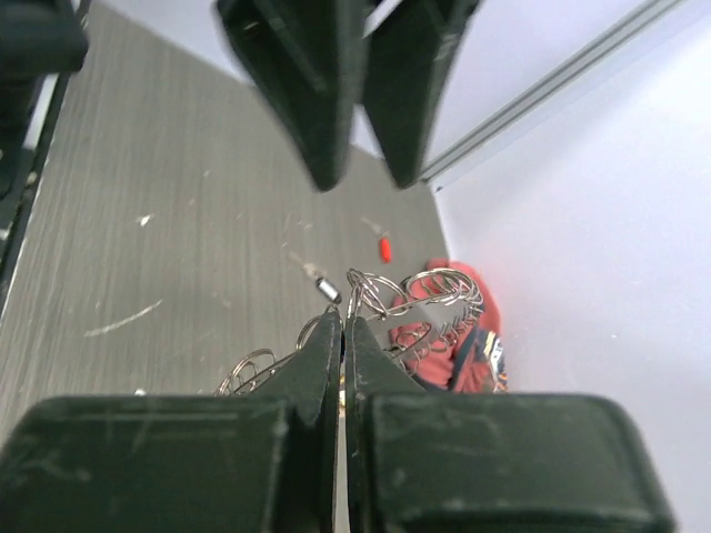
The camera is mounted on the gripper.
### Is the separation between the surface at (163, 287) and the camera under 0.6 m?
yep

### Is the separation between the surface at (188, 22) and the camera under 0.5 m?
nope

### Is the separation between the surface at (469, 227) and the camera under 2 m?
yep

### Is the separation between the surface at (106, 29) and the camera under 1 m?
yep

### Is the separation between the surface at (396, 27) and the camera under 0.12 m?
nope

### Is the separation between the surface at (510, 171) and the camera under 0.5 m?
nope

